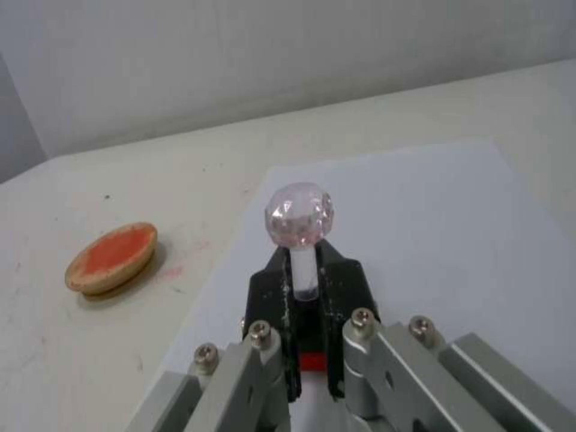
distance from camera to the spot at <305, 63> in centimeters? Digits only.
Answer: 42.3
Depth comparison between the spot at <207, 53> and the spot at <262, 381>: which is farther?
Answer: spot at <207, 53>
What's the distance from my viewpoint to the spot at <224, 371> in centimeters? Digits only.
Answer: 6.9
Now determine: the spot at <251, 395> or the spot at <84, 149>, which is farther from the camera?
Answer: spot at <84, 149>
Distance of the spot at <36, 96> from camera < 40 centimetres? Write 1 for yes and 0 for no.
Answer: 0
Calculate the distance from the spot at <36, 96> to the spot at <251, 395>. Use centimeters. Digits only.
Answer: 72.1
